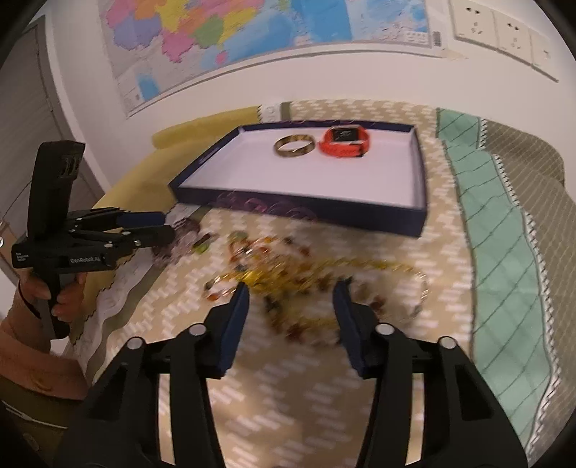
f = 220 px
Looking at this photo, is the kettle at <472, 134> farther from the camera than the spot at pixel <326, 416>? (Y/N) no kettle visible
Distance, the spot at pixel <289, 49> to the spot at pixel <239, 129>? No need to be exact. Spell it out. nineteen centimetres
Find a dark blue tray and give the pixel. <299, 209>
